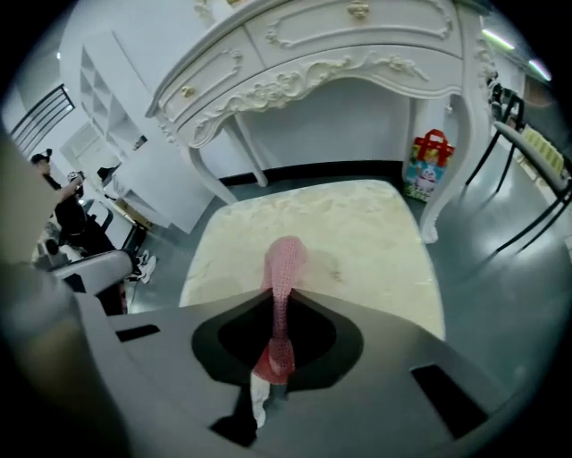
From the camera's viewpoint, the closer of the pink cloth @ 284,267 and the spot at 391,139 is the pink cloth @ 284,267.
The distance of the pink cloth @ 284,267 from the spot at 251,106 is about 36.5 cm.
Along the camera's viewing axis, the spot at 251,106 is 26.0 cm out.
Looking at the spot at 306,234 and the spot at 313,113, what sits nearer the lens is the spot at 306,234.
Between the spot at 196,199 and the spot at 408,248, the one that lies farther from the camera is the spot at 196,199.
